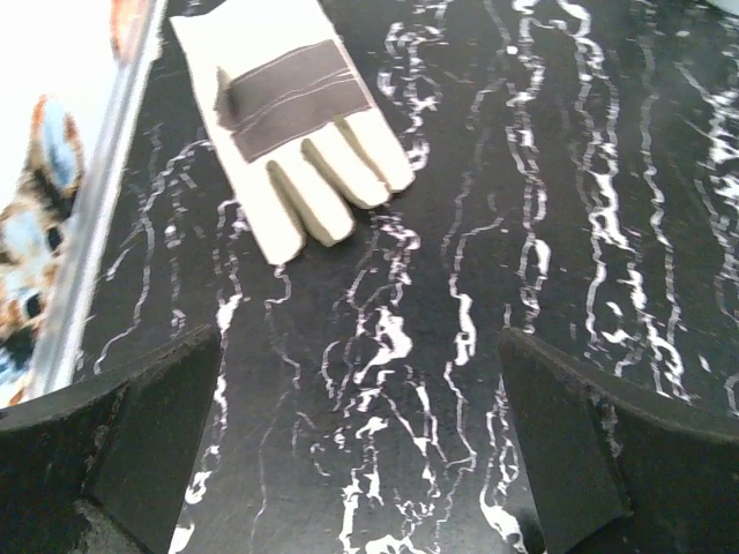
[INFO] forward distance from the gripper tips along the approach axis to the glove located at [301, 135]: 24.3 cm
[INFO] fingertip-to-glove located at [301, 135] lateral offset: 4.9 cm left
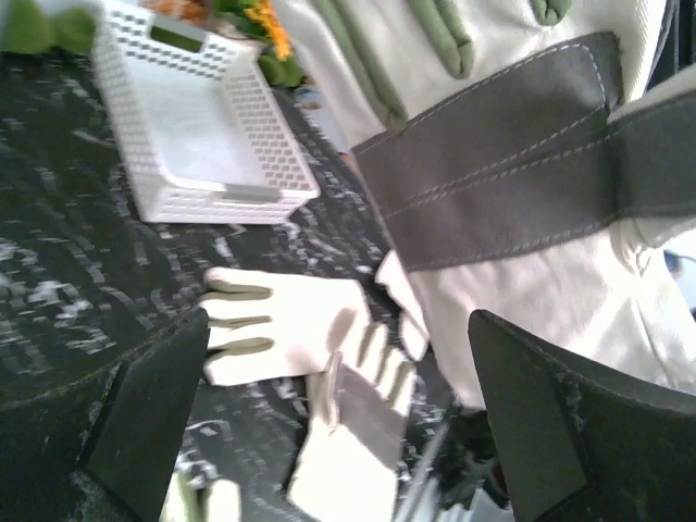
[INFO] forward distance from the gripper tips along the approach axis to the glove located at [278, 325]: 18.3 cm
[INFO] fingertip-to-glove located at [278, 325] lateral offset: 7.1 cm left
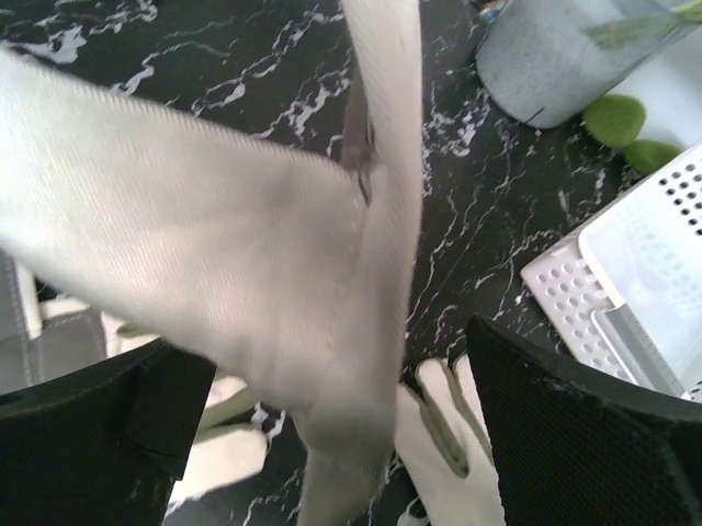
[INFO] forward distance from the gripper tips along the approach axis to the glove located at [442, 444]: 2.4 cm
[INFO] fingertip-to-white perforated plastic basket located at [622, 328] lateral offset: 21.4 cm right
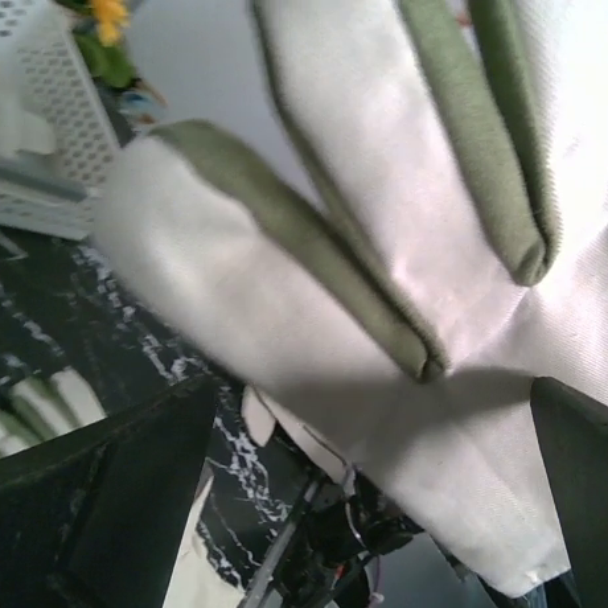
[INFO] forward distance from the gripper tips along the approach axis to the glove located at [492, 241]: 1.1 cm
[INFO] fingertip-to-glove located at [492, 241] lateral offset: 2.8 cm right
